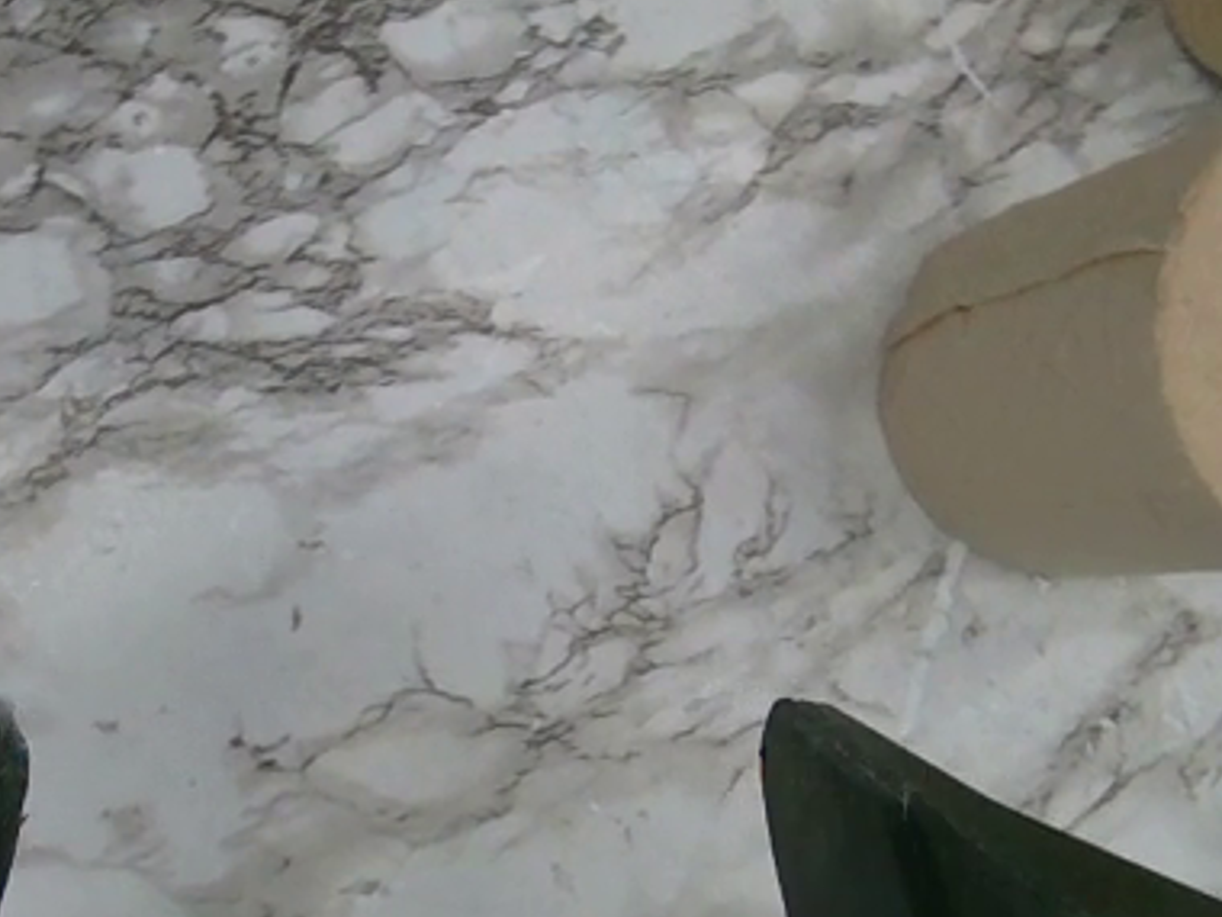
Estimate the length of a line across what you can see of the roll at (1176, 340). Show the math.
Physical size ≈ 10.4 cm
Edge pixels: (1171, 143), (1183, 571)
Size in the image = √((1183 − 1171)² + (571 − 143)²) = 428 px
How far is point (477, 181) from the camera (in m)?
0.346
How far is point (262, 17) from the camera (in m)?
0.332
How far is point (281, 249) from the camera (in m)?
0.333
